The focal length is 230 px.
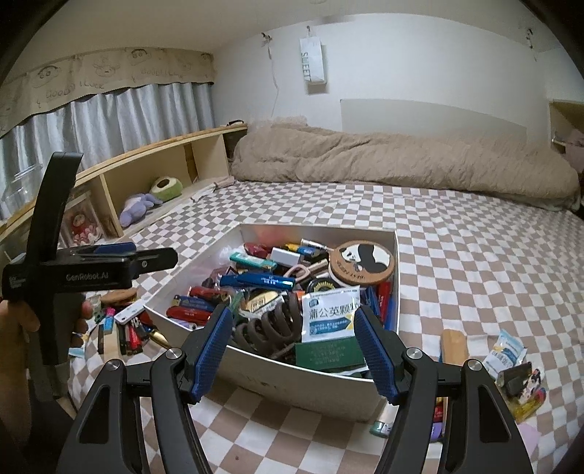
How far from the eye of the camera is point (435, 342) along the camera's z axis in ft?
0.858

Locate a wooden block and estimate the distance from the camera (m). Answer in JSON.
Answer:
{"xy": [454, 345], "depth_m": 0.231}

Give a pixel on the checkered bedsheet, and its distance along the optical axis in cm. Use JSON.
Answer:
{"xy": [475, 270], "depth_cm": 36.9}

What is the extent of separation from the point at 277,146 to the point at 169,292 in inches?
36.37

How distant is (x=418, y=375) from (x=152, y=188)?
3.710ft

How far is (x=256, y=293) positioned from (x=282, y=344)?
0.376ft

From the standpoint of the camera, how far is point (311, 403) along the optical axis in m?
0.198

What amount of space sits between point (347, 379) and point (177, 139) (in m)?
1.007

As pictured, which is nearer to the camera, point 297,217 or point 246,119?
point 297,217

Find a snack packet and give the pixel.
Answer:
(506,352)

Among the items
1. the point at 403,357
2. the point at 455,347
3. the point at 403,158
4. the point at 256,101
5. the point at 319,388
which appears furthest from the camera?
the point at 256,101

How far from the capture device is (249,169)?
1062mm

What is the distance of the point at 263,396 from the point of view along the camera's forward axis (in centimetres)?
23.8

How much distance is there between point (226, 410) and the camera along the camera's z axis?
8.62 inches

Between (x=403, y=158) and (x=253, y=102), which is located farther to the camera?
(x=253, y=102)

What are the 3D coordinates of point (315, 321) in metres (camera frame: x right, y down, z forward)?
(0.023, 0.074, 0.227)

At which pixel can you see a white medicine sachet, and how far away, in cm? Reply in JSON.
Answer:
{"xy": [330, 314], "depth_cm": 22.7}

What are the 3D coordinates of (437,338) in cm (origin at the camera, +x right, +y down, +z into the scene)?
(21.1, 13.0, 26.6)

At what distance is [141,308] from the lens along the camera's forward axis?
0.356 m

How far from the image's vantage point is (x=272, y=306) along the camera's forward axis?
0.828ft

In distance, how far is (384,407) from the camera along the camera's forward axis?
19.6 centimetres
